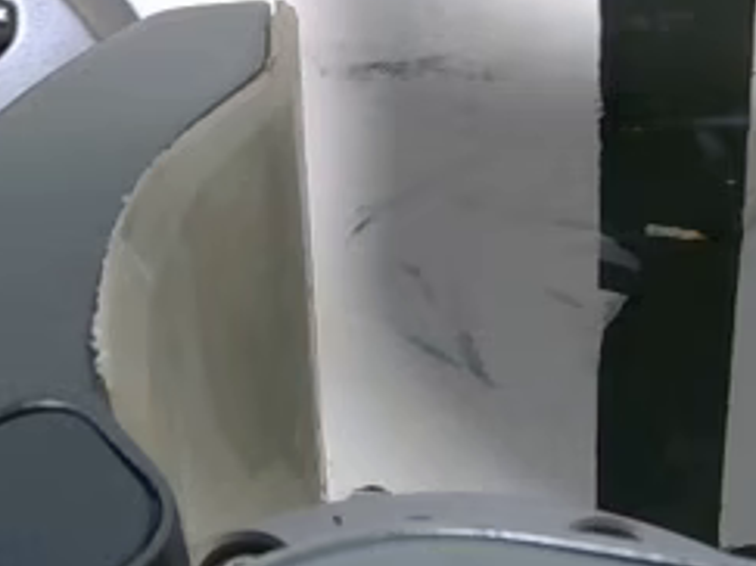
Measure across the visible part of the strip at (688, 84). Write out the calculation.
Real span ≈ 2.0 cm
Edges: (598, 79), (751, 89)
Span in the image = √((751 - 598)² + (89 - 79)²) = 153 px
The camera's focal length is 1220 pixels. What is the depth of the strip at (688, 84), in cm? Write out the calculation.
Distance from the camera = focal length · real span / span in the image = 1220 · 2.0 / 153 = 15.9 cm
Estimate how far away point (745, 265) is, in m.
0.18
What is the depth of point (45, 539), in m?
0.07
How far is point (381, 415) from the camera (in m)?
0.21
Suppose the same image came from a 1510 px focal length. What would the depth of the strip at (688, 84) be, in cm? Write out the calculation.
Distance from the camera = focal length · real span / span in the image = 1510 · 2.0 / 153 = 19.7 cm
